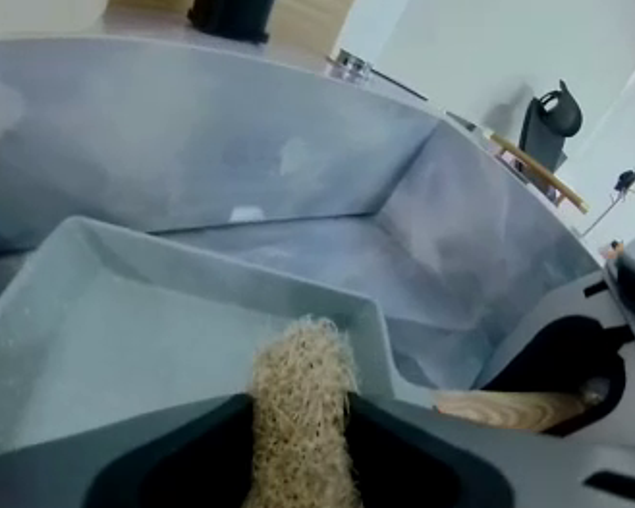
<question>The point at <454, 41> — depth? Tell me briefly.</question>
<answer>0.674 meters, roughly.</answer>
<question>Can you tell me which is farther away, the scrubber near <298, 485> or the point at <485, 51>? Tell me briefly.</question>
<answer>Probably the point at <485, 51>.</answer>
<question>How far does the point at <298, 478> lie from the point of view of this shot? Tell me briefly.</question>
<answer>Looks like 0.077 meters.</answer>
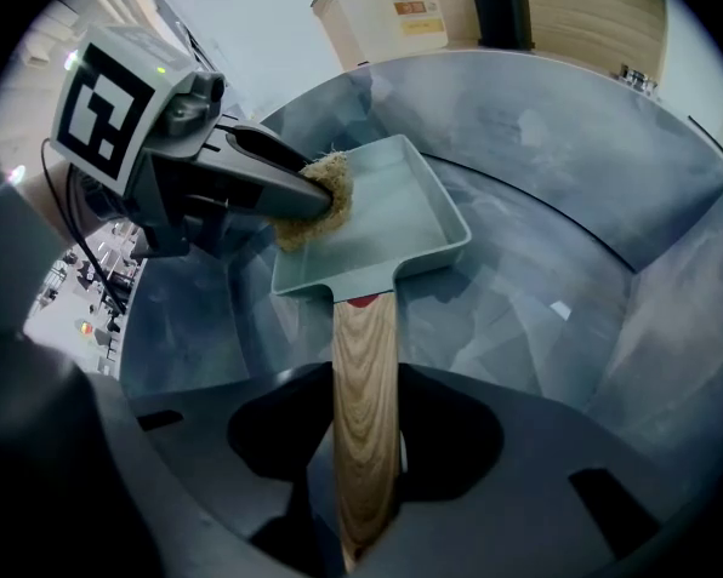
<question>The pan near <387, 217> — depth? Tell me briefly.</question>
<answer>0.187 meters, roughly.</answer>
<question>Can you tell me which is farther away, the point at <450, 265> or the point at <296, 280>? Tell me briefly.</question>
<answer>Probably the point at <296, 280>.</answer>
<question>How far does the scrubber near <334, 173> lie from the point of view of this shot? Tell me briefly.</question>
<answer>Looks like 0.124 meters.</answer>
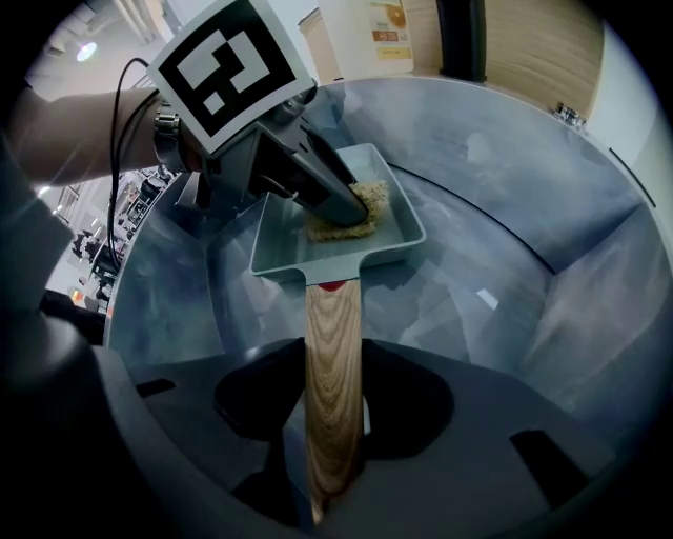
<question>The pan near <402, 224> — depth? Tell me briefly.</question>
<answer>0.158 meters, roughly.</answer>
<question>Can you tell me which is farther away, the point at <237, 181> or the point at <238, 259>? Tell me briefly.</question>
<answer>Probably the point at <238, 259>.</answer>
<question>How far does the point at <226, 150> lie from the point of view of this shot? Tell me briefly.</question>
<answer>Looks like 0.064 meters.</answer>
